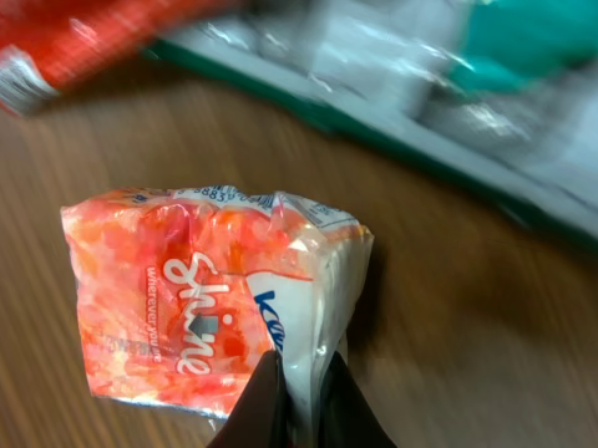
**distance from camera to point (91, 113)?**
about 4.8 inches

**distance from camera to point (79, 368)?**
about 5.9 inches

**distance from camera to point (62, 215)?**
about 3.8 inches

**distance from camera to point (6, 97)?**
about 4.7 inches

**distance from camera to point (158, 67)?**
about 4.3 inches

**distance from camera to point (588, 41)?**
about 2.4 inches

